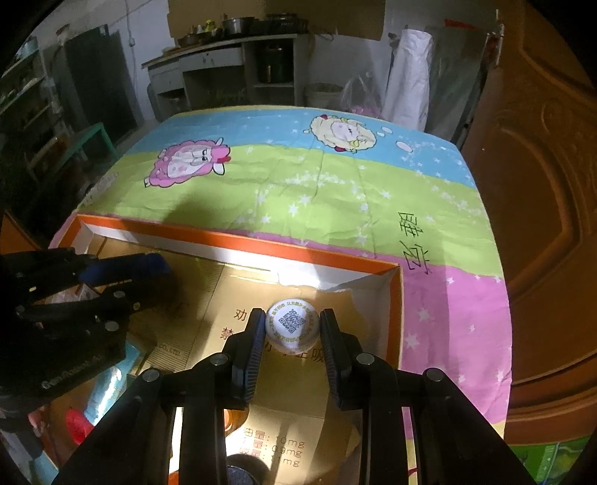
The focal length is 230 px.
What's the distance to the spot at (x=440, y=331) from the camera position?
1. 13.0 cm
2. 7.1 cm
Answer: 1
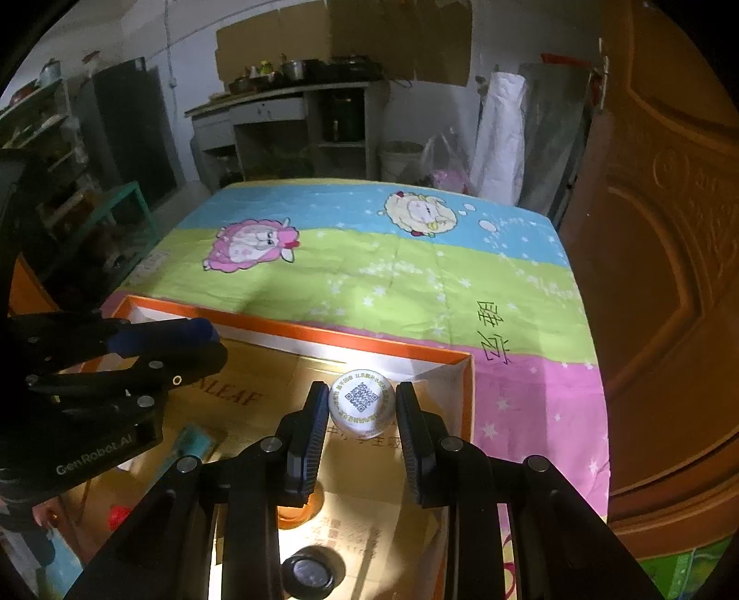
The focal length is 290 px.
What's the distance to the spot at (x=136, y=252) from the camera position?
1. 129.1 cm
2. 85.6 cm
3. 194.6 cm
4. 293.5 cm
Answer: 1
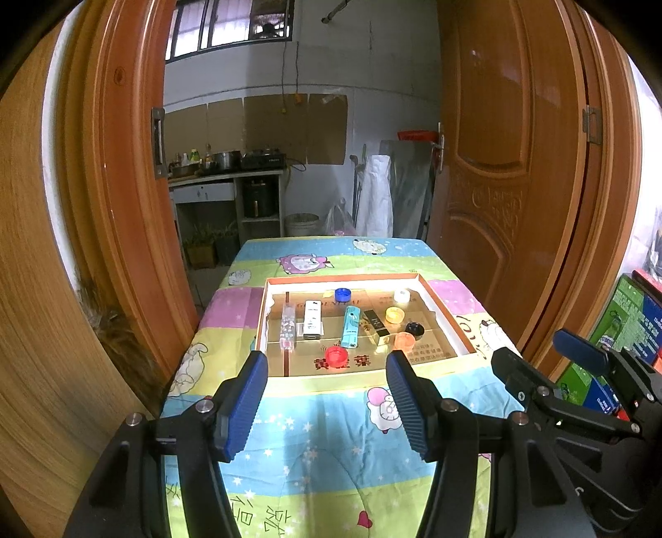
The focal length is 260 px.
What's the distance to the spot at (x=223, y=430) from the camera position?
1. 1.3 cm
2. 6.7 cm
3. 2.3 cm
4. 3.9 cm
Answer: 2
